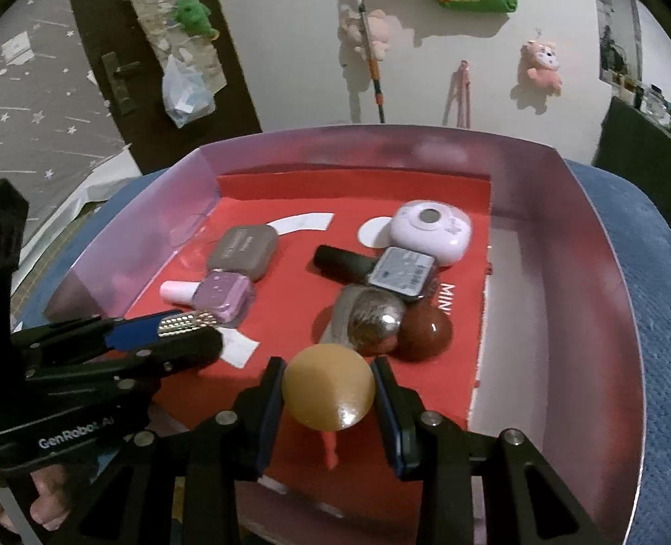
Prompt: Which is at a greater distance from the camera, point column 95, row 224 or point column 445, row 368?
Response: point column 95, row 224

Prompt: Which of point column 272, row 211 and point column 347, row 97 is at the greater distance from the camera?
Response: point column 347, row 97

Prompt: is point column 231, row 521 more distant from the lens than point column 89, row 324
Answer yes or no.
Response: no

Prompt: Tell me how far into the scene point column 185, row 401 sits, measured from the camera. (in centimetres)
Response: 13.5 centimeters

